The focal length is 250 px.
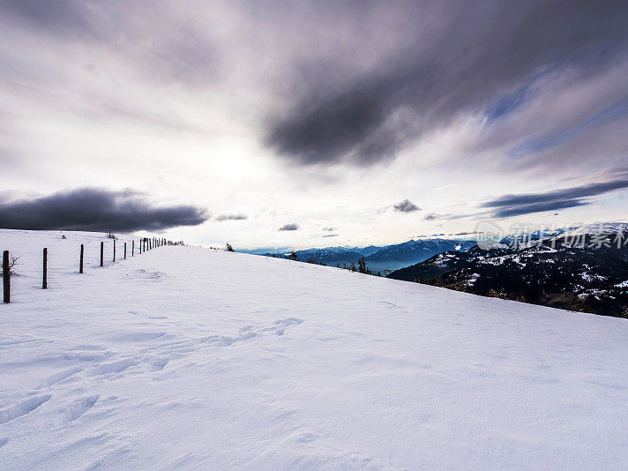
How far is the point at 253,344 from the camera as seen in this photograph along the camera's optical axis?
5.49 meters

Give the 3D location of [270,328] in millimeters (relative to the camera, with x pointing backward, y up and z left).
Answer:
(-6611, -2437, 1117)

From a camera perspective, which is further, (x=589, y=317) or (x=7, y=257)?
(x=589, y=317)

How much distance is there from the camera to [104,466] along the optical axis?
2.38 m

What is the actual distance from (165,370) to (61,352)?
196cm

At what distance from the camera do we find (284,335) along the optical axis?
20.1ft

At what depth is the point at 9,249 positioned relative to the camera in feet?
53.6

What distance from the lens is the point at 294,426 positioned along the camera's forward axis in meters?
2.90

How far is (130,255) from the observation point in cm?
2306

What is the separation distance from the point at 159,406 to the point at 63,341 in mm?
3151

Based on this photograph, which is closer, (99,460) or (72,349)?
(99,460)

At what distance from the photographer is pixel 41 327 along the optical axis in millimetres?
5396

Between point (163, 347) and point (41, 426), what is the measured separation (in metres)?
2.23

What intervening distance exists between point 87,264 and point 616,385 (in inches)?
821

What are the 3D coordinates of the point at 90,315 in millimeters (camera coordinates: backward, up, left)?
(-6345, -1978, 5454)

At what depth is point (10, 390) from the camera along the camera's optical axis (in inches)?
137

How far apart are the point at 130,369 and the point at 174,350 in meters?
0.81

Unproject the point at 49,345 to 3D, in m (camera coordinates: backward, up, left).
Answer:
(-4.70, -2.00, 4.76)

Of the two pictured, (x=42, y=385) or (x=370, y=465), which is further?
(x=42, y=385)

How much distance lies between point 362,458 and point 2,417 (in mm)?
4120

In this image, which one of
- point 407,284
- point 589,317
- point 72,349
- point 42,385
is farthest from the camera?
point 407,284

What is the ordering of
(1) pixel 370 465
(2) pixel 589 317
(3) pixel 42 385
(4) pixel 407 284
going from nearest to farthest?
(1) pixel 370 465 < (3) pixel 42 385 < (2) pixel 589 317 < (4) pixel 407 284

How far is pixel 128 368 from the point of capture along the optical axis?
4316 millimetres
